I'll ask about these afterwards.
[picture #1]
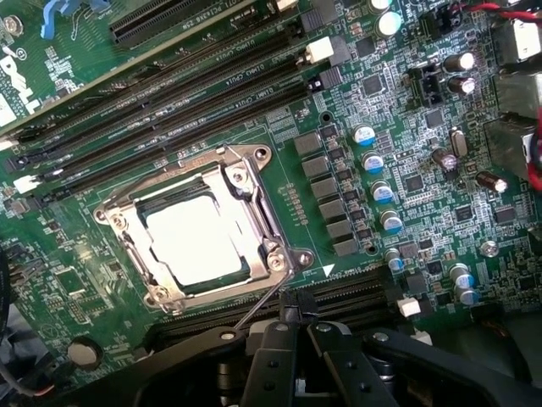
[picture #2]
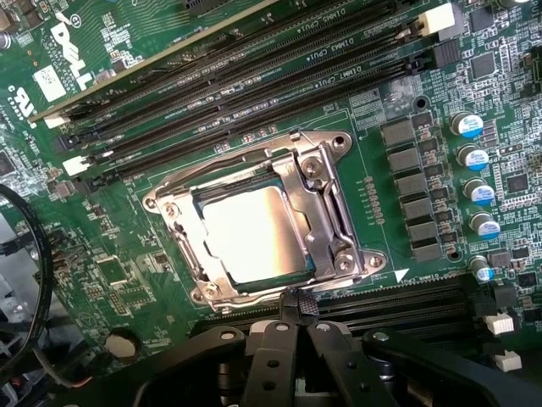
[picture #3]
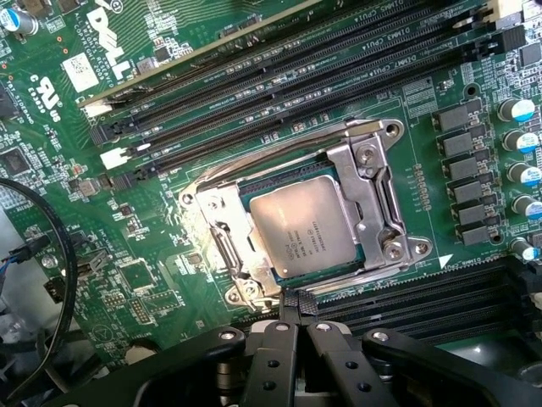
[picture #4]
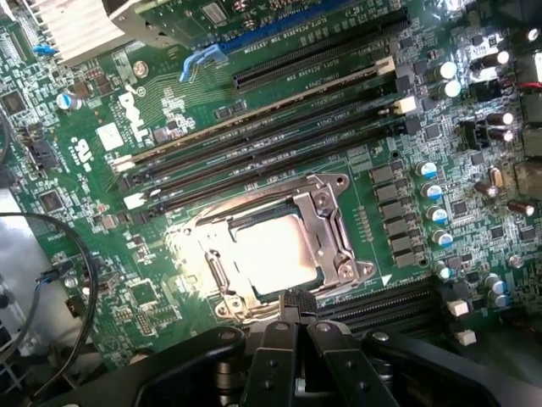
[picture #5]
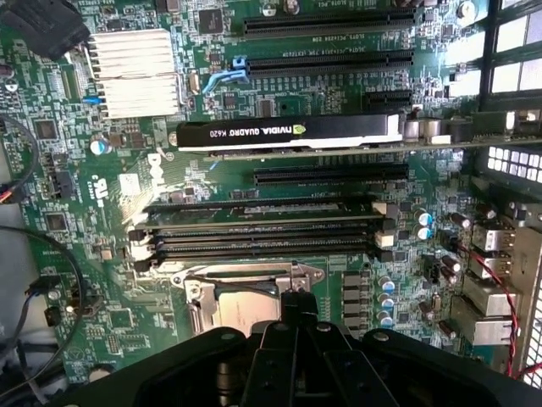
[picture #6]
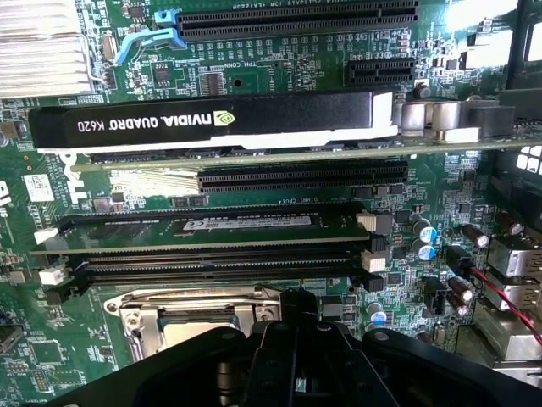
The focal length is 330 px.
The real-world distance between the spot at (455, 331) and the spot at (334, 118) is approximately 16 cm.
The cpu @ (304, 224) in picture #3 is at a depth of 15 cm.
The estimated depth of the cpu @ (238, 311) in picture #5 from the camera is 22 cm.
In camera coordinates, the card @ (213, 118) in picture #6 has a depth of 8 cm.
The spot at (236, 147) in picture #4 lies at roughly 18 cm from the camera.
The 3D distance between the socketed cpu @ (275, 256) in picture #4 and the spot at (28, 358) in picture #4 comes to 21 cm.
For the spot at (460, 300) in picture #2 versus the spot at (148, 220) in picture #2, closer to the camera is the spot at (460, 300) in picture #2.
